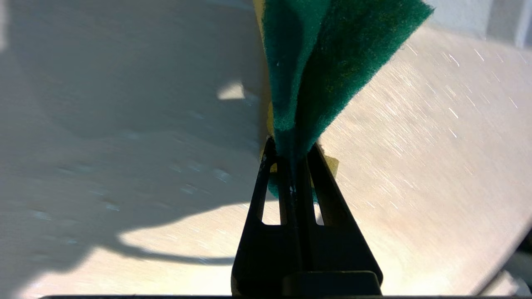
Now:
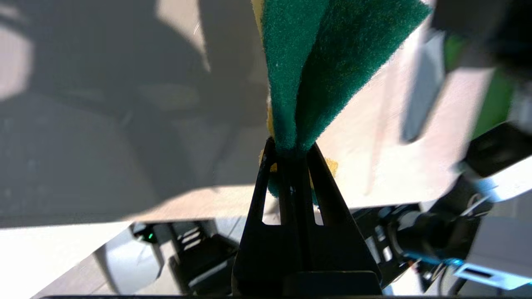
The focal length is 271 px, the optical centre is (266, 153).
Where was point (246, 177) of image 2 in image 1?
hidden
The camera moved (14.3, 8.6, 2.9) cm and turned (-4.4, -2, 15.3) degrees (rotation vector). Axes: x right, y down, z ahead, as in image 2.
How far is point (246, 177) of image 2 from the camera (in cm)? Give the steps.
Match in image 1: hidden, so can't triangulate
Depth ≈ 34.1 cm
